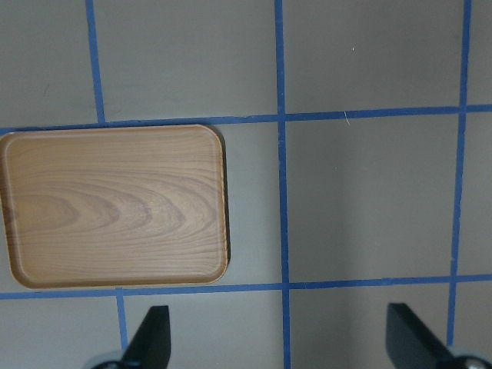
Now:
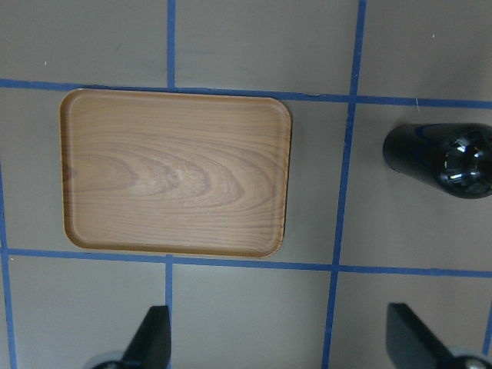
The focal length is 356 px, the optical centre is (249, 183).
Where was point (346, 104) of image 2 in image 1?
[276, 123]
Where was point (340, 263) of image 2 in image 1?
[290, 281]
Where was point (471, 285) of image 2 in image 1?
[425, 292]
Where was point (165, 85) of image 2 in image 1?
[96, 121]
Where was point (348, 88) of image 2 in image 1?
[276, 107]
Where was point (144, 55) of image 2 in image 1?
[72, 94]
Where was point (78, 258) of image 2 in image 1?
[29, 298]
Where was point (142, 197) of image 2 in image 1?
[85, 232]
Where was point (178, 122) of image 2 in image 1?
[112, 156]
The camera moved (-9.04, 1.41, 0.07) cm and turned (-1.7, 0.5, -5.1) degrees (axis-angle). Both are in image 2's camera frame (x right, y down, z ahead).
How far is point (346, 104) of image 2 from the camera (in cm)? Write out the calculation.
Match in image 1: (276, 123)
Lens distortion: small
Without the rotation = (276, 123) rotated by (1.7, -0.5, 5.1) degrees = (279, 115)
Disparity in x = 279 - 346 = -67 px
Pixels from centre = 279 - 249 = 30 px
Depth = (focal length × move right - pixels from centre × move ahead) / disparity = (356 × (-9.04) - 30 × 0.07) / (-67) = (-3218.24 - 2.1) / (-67) = -3220.34 / (-67) = 48.1 cm
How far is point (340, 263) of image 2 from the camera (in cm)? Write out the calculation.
Match in image 1: (290, 281)
Lens distortion: small
Without the rotation = (290, 281) rotated by (1.7, -0.5, 5.1) degrees = (278, 273)
Disparity in x = 278 - 340 = -62 px
Pixels from centre = 278 - 249 = 29 px
Depth = (focal length × move right - pixels from centre × move ahead) / disparity = (356 × (-9.04) - 29 × 0.07) / (-62) = (-3218.24 - 2.03) / (-62) = -3220.27 / (-62) = 51.9 cm
